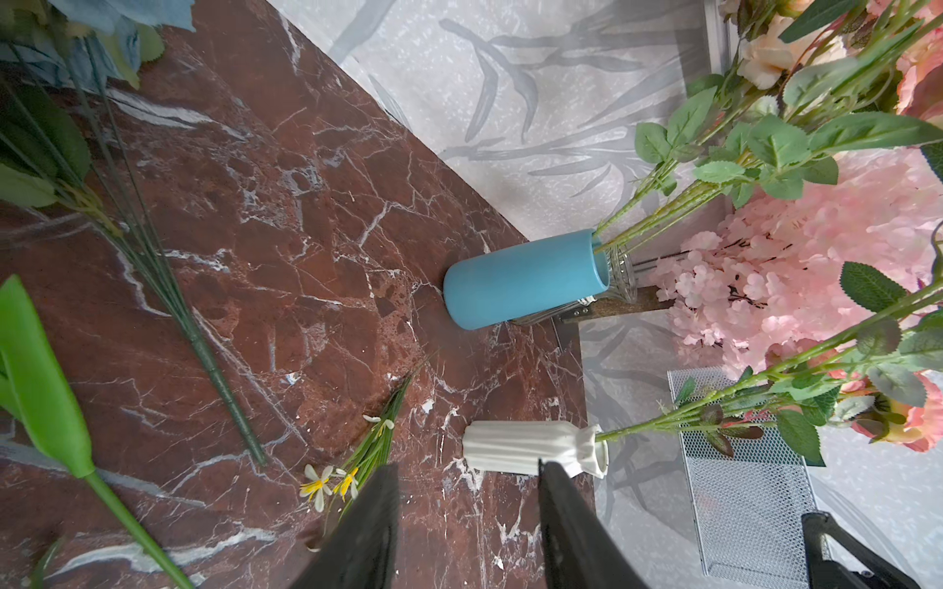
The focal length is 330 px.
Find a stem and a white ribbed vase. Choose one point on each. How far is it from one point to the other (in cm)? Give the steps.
Stem: pixel (96, 483), depth ~ 19.3 cm
White ribbed vase: pixel (506, 446), depth ~ 40.0 cm
Offset in the image plane ~ 27.3 cm
Depth offset = 40.0 - 19.3 = 20.7 cm
Total distance = sqrt(offset in the image plane**2 + depth offset**2) = sqrt(27.3**2 + 20.7**2) = 34.3 cm
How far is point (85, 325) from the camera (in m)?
0.207
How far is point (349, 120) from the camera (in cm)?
41.5
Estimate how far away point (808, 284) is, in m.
0.475
